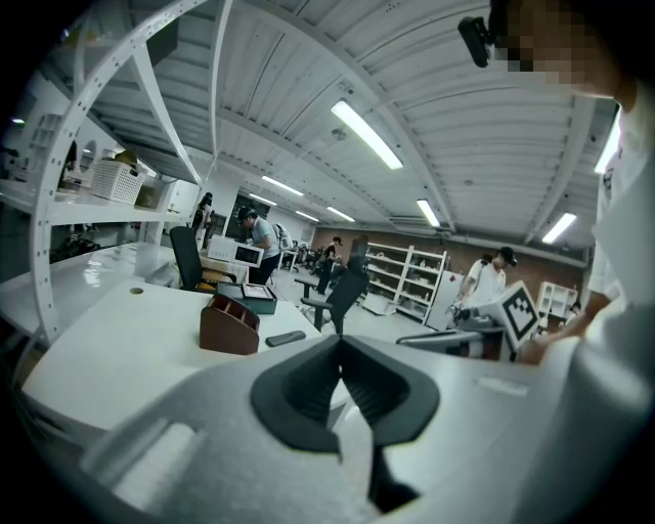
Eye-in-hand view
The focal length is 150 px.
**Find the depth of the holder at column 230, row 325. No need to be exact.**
Around 32 centimetres.

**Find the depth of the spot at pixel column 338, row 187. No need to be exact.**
Around 391 centimetres.

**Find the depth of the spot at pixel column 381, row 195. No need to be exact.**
Around 365 centimetres.

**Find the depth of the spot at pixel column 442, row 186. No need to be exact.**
Around 235 centimetres.

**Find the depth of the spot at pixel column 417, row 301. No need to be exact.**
Around 382 centimetres.

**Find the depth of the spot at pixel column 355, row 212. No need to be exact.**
Around 516 centimetres.

